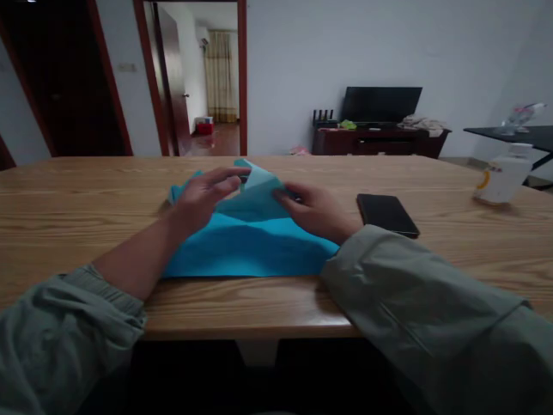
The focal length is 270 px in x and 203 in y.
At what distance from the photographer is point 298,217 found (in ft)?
1.138

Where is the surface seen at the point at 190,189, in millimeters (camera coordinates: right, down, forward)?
(-102, -28, 304)

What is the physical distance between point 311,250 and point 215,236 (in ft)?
0.479

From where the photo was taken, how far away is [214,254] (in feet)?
1.232

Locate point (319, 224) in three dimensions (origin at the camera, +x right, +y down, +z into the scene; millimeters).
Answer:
(52, 27, 342)

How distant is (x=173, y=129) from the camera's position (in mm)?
2538

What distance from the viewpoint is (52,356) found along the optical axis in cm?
19.8

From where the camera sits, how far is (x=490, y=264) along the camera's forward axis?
398 mm

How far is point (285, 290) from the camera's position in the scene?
32.7 centimetres

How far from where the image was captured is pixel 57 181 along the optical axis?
59.8cm

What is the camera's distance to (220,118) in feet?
17.598

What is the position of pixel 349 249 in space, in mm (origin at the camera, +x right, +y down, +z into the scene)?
(76, 59, 305)

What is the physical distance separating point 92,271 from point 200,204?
0.424 feet

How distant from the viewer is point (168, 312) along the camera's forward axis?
29.4cm
